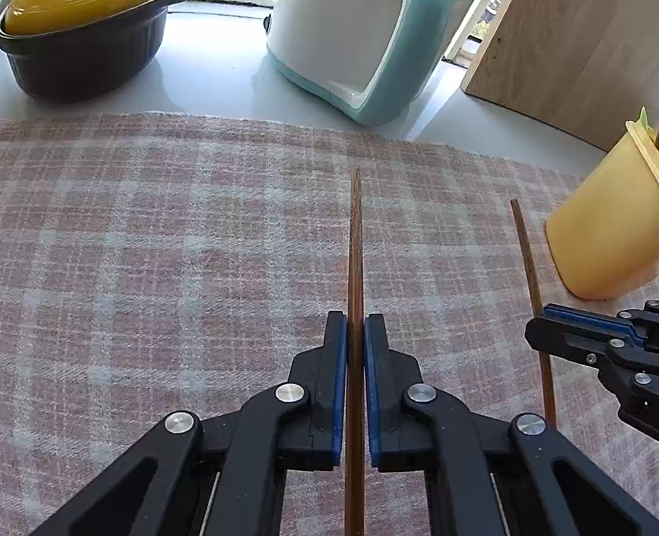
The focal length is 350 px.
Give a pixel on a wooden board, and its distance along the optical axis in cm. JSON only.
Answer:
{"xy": [604, 3], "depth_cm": 25.3}

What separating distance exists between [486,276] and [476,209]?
6.2cm

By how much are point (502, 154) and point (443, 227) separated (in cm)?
15.9

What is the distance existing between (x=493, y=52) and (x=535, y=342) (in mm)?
356

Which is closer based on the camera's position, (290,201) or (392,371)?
(392,371)

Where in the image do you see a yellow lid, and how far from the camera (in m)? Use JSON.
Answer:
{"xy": [85, 20], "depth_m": 0.149}

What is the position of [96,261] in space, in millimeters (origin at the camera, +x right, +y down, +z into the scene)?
(-130, 0, 168)

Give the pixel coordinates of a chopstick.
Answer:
(355, 249)

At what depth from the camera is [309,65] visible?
0.254 metres

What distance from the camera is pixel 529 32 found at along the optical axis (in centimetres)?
30.5

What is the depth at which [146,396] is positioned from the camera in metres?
0.148

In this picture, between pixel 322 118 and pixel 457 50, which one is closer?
pixel 322 118

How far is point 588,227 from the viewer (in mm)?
236

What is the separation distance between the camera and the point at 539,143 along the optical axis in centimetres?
38.6

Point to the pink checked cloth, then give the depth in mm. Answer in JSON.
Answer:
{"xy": [120, 244], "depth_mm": 176}

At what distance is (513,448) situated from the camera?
0.062 metres

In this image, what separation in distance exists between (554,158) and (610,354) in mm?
373

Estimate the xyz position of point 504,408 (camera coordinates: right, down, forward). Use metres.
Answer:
(0.111, 0.094, 0.198)

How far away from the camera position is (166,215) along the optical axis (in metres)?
0.193

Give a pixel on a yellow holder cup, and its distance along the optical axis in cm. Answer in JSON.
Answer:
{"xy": [621, 227], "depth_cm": 20.1}

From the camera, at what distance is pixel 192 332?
170 millimetres

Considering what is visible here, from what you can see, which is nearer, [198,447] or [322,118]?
[198,447]
